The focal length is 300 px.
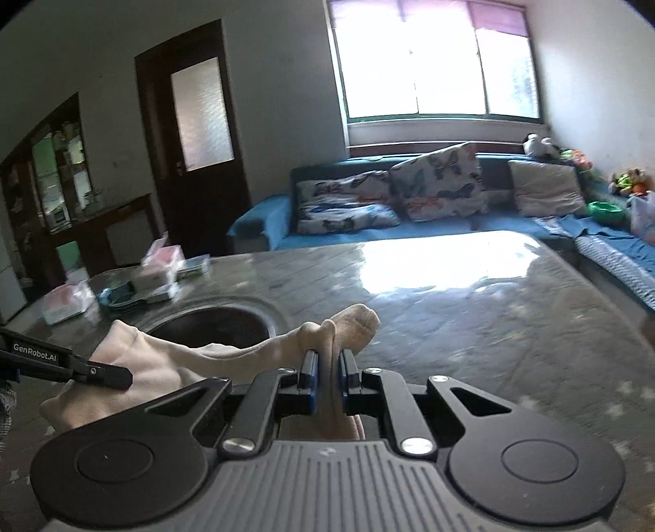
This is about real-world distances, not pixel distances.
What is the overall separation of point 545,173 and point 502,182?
0.37 m

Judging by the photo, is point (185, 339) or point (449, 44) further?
point (449, 44)

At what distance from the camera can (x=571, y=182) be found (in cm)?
161.8

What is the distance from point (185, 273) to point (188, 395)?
1.920 ft

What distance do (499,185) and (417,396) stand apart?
2.27m

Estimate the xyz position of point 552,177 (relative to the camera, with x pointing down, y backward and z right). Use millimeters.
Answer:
(-796, -1656, 1615)

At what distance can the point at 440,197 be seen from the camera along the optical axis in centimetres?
183.4

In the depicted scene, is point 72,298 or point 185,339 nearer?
point 185,339

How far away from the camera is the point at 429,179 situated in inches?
72.55

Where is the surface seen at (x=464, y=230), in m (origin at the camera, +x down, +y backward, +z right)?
(-0.321, -1.576, 0.757)

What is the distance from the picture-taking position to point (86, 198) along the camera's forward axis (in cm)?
240.5

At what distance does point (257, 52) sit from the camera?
175.7 centimetres

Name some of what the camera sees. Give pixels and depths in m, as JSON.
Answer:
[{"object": "quilted table", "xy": [491, 307], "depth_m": 0.355}]

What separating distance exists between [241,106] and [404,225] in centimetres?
156.5

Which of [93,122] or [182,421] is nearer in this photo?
[182,421]

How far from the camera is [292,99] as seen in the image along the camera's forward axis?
6.419 ft

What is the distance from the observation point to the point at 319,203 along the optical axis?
6.451ft

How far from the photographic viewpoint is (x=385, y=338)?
34.0 centimetres
